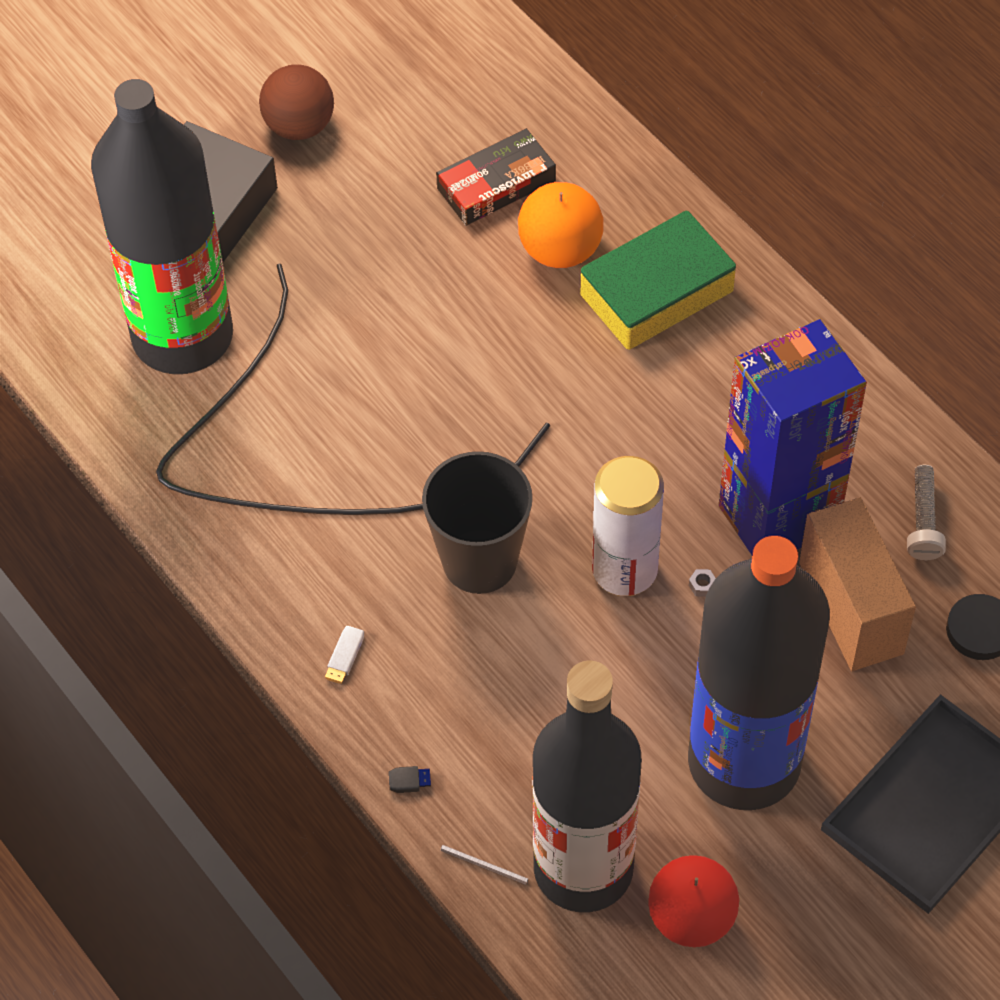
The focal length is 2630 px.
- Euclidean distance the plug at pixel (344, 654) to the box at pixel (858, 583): 0.41 meters
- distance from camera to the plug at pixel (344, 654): 2.07 meters
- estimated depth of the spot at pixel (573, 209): 2.23 meters
